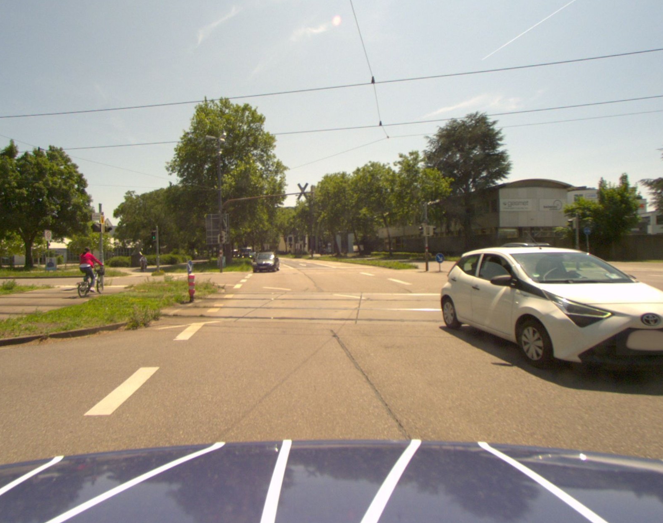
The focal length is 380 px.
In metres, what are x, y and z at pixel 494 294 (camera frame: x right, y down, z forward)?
(2.34, 0.48, 5.94)

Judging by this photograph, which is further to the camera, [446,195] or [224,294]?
[446,195]

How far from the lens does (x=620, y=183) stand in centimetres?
3783

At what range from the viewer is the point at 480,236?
176 ft

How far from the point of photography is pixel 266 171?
42.5 meters

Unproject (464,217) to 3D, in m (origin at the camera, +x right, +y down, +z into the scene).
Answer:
(15.81, -5.38, 48.32)

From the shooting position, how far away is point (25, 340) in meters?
6.30

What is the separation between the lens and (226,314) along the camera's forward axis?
31.5 feet

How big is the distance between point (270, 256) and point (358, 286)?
13517 mm

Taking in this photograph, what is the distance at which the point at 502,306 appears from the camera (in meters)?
5.73

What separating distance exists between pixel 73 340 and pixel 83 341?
0.53 ft

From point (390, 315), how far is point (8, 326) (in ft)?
27.8

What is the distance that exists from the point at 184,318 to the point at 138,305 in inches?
133

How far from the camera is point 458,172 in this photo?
157 ft

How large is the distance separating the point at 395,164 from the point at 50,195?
36474mm

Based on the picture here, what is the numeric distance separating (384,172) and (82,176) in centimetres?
3425

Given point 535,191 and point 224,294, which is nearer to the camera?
point 224,294

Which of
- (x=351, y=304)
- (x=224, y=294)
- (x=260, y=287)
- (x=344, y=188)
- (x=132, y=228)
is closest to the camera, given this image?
(x=351, y=304)

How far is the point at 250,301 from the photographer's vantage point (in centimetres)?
1197

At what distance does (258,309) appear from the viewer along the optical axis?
1043 centimetres

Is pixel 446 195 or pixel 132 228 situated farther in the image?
pixel 132 228

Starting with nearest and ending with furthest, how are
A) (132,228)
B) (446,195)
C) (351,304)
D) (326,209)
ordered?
(351,304) < (446,195) < (132,228) < (326,209)

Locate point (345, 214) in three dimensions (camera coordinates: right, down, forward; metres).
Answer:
(1.97, -8.04, 65.55)
